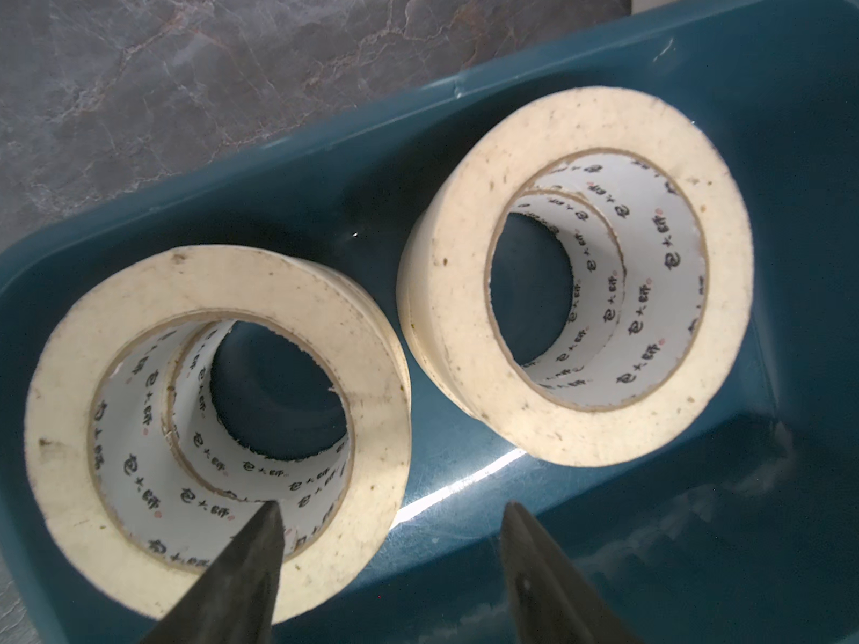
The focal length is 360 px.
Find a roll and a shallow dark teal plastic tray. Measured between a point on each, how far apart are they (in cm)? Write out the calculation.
Roll: at (596, 162), depth ≈ 12.2 cm
Shallow dark teal plastic tray: at (732, 538), depth ≈ 18.9 cm
Offset in the image plane ≈ 19.3 cm
Depth offset = 18.9 - 12.2 = 6.7 cm
Straight-line distance = √(offset in the image plane² + depth offset²) = √(19.3² + 6.7²) = 20.4 cm
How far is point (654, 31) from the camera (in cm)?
12.0
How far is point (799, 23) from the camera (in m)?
0.137
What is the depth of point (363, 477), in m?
0.114
